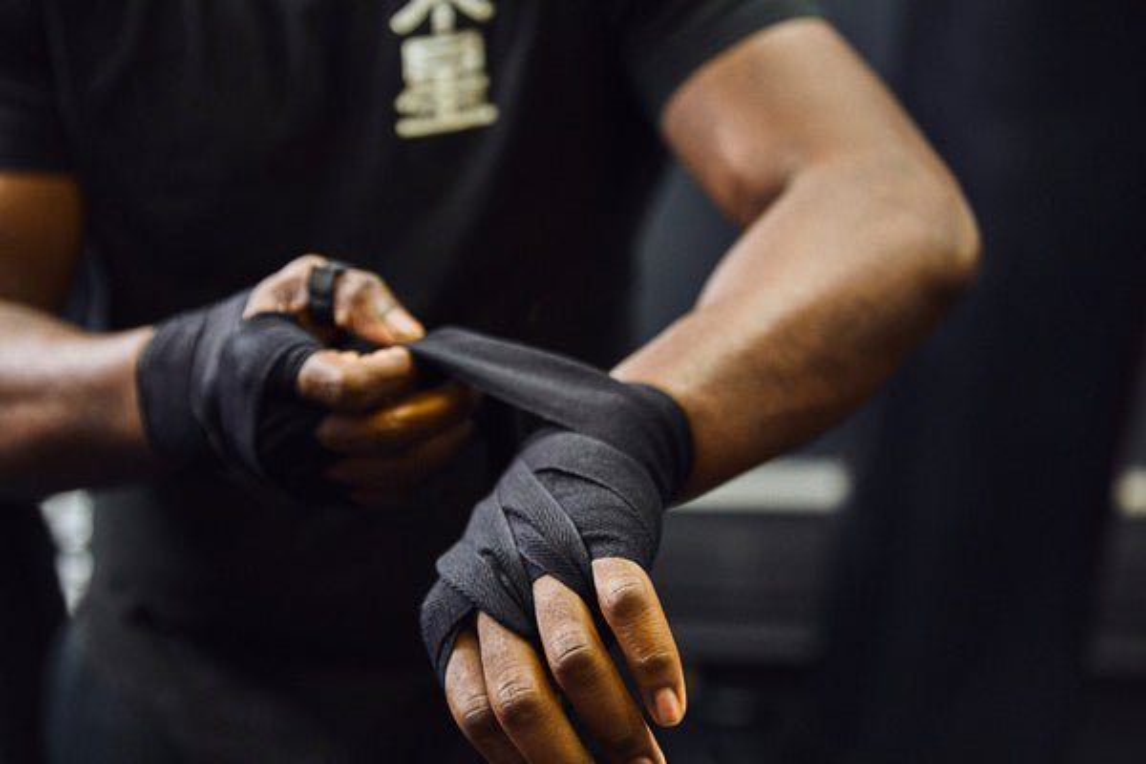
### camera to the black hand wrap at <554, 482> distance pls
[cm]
59.4 centimetres

